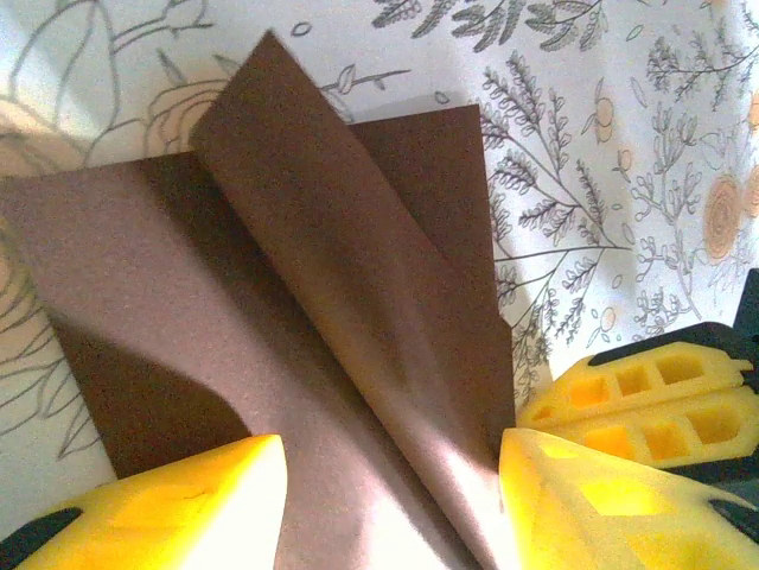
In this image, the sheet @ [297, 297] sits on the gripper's left.
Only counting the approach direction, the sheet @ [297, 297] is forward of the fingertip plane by 13 mm.
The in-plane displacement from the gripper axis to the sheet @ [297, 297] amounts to 19 mm to the left and 29 mm up.
